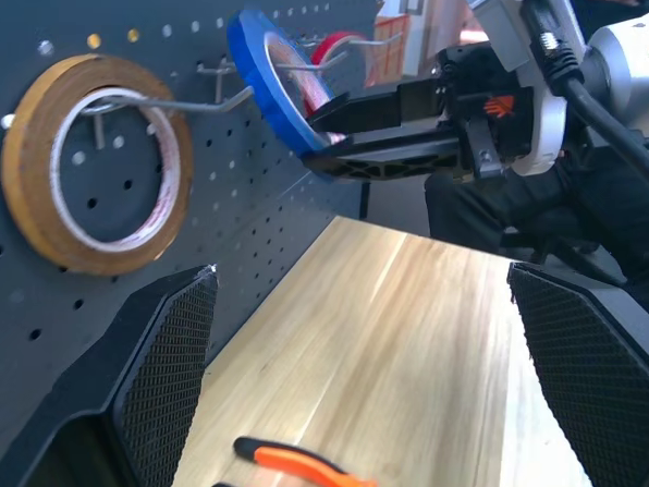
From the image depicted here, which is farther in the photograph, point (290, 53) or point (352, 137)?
point (290, 53)

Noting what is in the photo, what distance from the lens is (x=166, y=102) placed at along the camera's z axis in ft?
0.708

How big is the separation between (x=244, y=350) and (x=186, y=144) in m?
0.194

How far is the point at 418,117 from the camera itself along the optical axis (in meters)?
0.252

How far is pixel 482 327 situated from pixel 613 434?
0.358 m

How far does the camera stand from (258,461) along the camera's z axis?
0.936ft

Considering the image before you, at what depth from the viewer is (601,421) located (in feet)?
0.229

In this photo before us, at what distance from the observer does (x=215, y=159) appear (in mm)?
290

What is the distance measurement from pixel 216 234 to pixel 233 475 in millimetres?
164

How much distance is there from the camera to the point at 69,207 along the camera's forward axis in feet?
0.630

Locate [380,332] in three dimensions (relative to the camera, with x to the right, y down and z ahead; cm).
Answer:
(5.1, 8.2, 39.4)

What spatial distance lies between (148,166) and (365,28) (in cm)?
36.6

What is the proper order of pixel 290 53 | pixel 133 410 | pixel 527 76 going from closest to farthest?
pixel 133 410
pixel 527 76
pixel 290 53

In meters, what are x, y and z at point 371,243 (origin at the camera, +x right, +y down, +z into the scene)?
(0.057, 0.000, 0.515)

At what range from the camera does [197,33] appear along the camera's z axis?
0.242 metres

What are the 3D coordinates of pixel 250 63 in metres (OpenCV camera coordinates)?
(-0.035, -0.085, 0.202)

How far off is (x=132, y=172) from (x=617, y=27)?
0.246m

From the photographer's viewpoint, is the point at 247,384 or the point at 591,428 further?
the point at 247,384

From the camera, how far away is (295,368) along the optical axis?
0.355 metres

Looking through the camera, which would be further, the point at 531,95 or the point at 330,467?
the point at 330,467

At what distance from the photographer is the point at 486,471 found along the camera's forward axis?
0.292 meters

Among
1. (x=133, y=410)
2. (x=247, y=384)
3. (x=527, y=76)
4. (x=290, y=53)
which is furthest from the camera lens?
(x=247, y=384)
